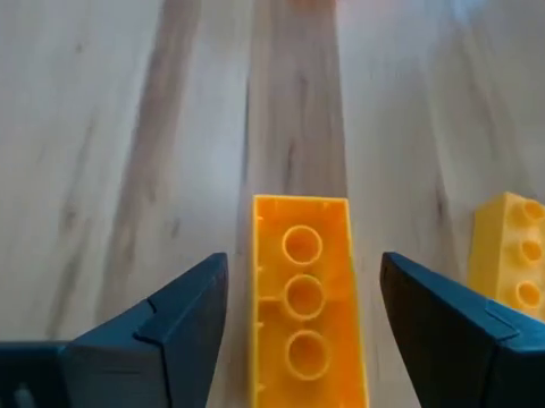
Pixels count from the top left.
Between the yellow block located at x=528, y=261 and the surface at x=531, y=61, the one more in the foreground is the yellow block located at x=528, y=261.
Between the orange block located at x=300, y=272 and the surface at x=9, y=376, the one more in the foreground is the surface at x=9, y=376.
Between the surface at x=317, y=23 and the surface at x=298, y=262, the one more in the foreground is the surface at x=298, y=262.
